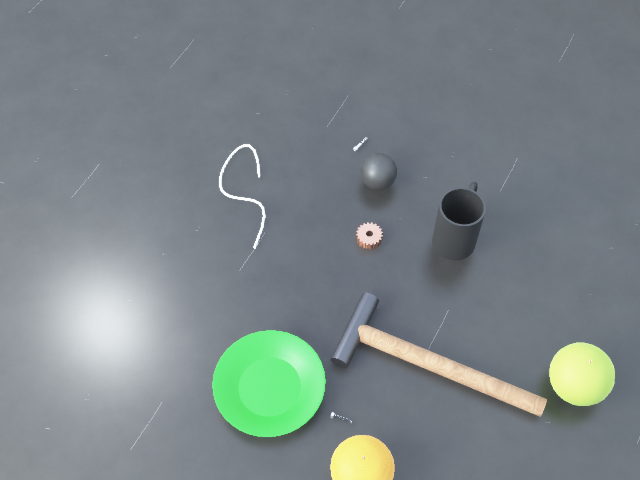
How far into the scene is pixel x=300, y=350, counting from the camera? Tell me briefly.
46.3 inches or so.
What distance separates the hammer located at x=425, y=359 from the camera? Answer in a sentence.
That's 45.7 inches.
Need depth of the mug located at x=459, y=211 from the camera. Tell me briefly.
Maybe 49.8 inches.
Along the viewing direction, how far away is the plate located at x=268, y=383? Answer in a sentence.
Its depth is about 45.9 inches.
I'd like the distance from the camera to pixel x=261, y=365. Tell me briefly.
46.4 inches or so.
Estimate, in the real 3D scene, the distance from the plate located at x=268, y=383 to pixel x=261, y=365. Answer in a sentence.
I'd say 1.1 inches.
